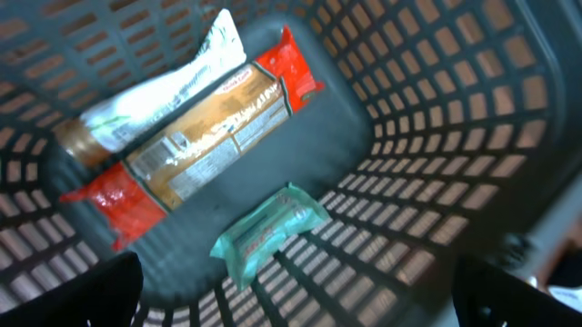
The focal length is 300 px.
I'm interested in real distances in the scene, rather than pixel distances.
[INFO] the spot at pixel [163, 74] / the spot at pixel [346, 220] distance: 24.2 cm
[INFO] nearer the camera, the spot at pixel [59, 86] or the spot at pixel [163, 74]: the spot at pixel [59, 86]
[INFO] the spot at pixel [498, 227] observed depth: 17.6 cm
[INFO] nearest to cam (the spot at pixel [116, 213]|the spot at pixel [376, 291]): the spot at pixel [376, 291]
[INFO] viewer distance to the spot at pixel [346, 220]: 29.1 cm
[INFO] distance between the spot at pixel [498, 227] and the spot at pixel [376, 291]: 8.3 cm
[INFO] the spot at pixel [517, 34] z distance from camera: 22.4 cm
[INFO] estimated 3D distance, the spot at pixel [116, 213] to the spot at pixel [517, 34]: 38.0 cm
